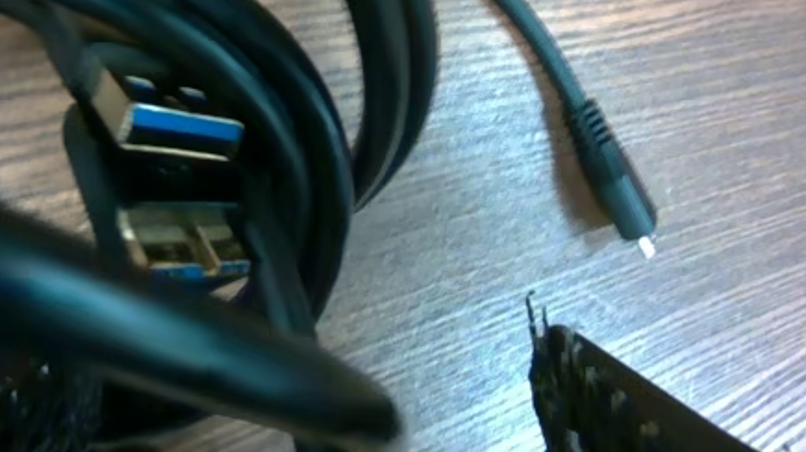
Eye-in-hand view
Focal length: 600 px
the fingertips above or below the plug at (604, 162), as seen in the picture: Below.
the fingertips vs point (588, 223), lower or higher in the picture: Lower.
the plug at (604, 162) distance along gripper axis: 70 mm.
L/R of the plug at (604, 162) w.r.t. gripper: Right.
